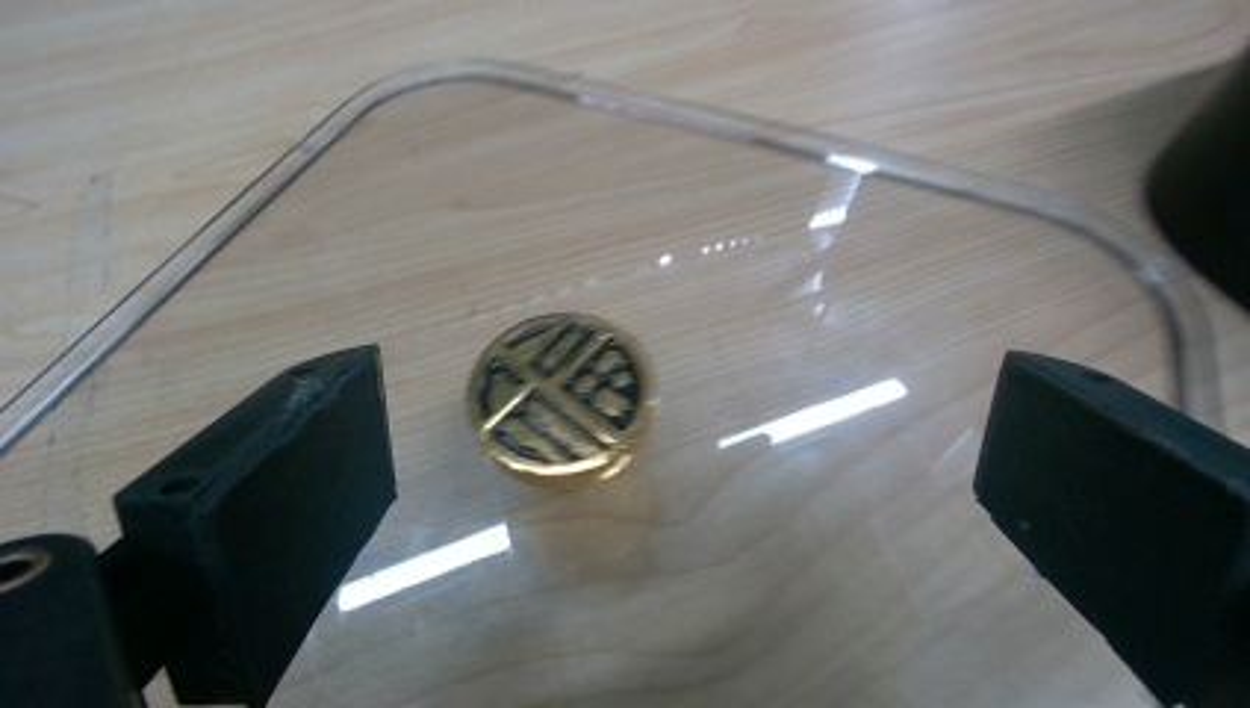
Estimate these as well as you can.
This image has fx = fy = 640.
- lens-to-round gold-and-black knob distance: 10.9 centimetres
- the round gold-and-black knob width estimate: 3.1 centimetres
